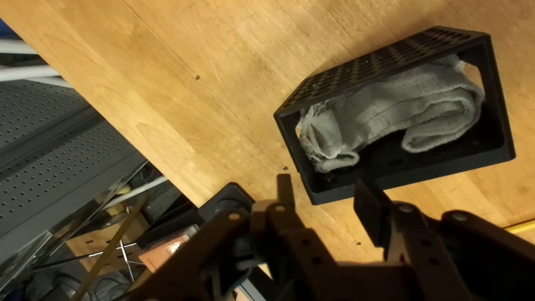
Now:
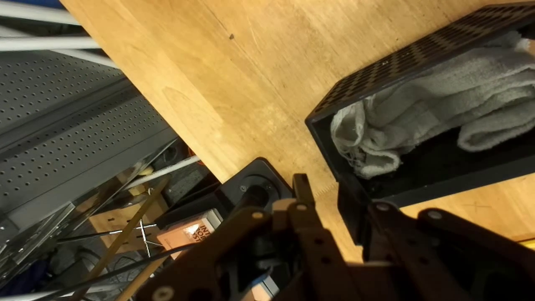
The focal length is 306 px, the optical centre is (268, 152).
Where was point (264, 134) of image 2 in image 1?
[234, 162]
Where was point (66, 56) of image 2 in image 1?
[33, 83]
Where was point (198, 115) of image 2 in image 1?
[171, 147]
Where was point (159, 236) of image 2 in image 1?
[140, 256]
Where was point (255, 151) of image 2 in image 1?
[226, 177]
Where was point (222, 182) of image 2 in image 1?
[198, 206]
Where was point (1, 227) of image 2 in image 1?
out of view
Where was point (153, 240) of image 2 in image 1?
[135, 259]
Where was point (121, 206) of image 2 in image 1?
[99, 227]
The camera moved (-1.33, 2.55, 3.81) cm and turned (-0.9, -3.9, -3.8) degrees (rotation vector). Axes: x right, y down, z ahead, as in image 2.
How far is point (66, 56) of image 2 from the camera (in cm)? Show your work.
Match in image 1: (33, 83)
Lens distortion: small
Without the rotation = (33, 83) rotated by (0.9, 3.9, 3.8) degrees = (69, 67)
Parallax in y = 67 - 56 = 11 px
Pixels from centre = 67 - 152 = -85 px
Depth = (focal length * move down - pixels from centre * move ahead) / parallax = (306 * 2.55 - (-85) * 3.81) / 11 = (780.3 - (-323.85)) / 11 = 1104.15 / 11 = 100.4 cm
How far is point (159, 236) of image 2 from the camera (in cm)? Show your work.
Match in image 1: (140, 256)
Lens distortion: small
Without the rotation = (140, 256) rotated by (0.9, 3.9, 3.8) degrees = (158, 240)
Parallax in y = 240 - 236 = 4 px, too small to triangulate
Depth by eye: about 107.1 cm
